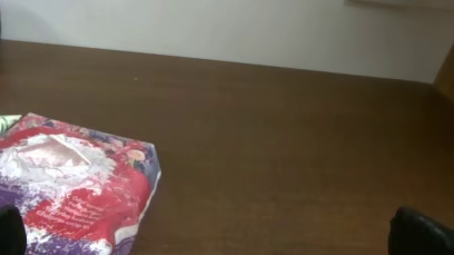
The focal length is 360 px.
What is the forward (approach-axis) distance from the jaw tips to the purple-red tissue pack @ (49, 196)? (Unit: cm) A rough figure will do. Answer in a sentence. The forward offset of the purple-red tissue pack @ (49, 196) from the gripper's fingertips along the gripper's axis is 12 cm.
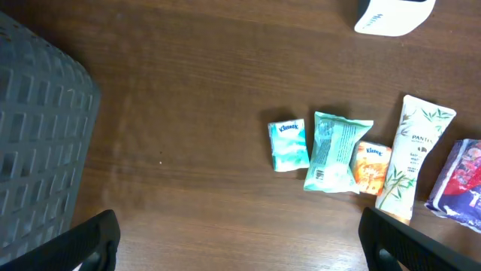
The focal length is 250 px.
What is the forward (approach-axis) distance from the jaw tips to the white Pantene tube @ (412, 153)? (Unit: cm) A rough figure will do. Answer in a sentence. The forward offset of the white Pantene tube @ (412, 153) from the gripper's fingertips along the gripper's axis is 24 cm.
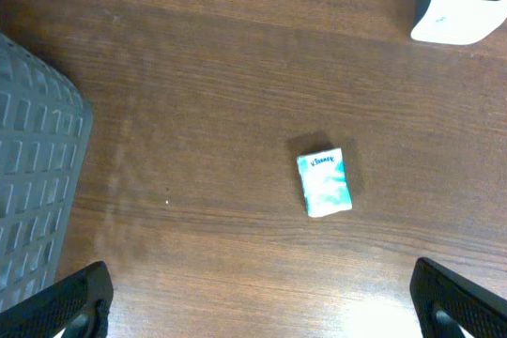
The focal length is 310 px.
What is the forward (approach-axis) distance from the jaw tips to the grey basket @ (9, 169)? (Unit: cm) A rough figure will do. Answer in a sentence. The forward offset of the grey basket @ (9, 169) from the gripper's fingertips along the gripper's axis is 15 cm.
